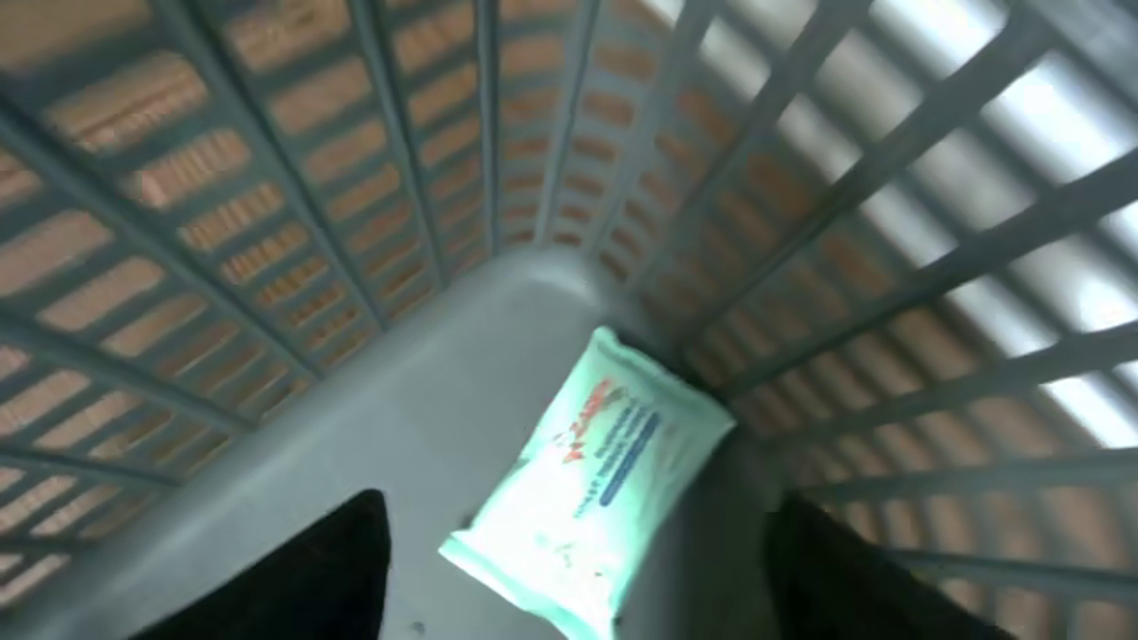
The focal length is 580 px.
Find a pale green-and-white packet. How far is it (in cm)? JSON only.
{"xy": [591, 479], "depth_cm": 25.9}
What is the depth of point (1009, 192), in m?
0.139
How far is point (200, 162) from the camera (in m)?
0.134
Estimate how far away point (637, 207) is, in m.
0.250
